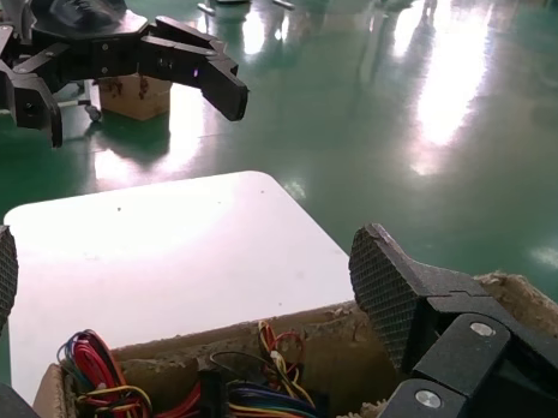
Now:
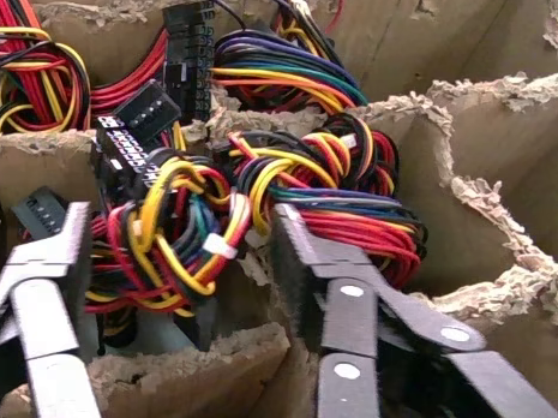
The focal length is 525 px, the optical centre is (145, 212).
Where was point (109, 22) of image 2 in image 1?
[162, 368]
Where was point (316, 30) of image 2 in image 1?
[287, 376]
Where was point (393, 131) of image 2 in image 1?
out of view
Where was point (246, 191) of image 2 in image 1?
out of view
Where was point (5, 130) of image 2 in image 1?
out of view
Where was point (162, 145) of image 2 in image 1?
out of view
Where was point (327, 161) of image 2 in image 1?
out of view
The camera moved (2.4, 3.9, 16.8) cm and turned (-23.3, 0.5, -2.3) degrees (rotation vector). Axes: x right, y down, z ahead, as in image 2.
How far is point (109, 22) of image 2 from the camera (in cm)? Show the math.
In image 1: (162, 368)
Lens distortion: small
Corrected for the turn = (162, 368) rotated by (23.3, -0.5, 2.3) degrees = (155, 150)
Disparity in y = 150 - 22 = 128 px
Pixels from centre = 150 - 212 = -62 px
Depth = (focal length · move down - pixels from centre · move ahead) / disparity = (525 · 3.9 - (-62) · 16.8) / 128 = (2047.5 - (-1041.6)) / 128 = 3089.1 / 128 = 24.1 cm
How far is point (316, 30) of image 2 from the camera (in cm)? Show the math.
In image 1: (287, 376)
Lens distortion: small
Corrected for the turn = (287, 376) rotated by (23.3, -0.5, 2.3) degrees = (274, 162)
Disparity in y = 162 - 30 = 132 px
Pixels from centre = 162 - 212 = -50 px
Depth = (focal length · move down - pixels from centre · move ahead) / disparity = (525 · 3.9 - (-50) · 16.8) / 132 = (2047.5 - (-840)) / 132 = 2887.5 / 132 = 21.9 cm
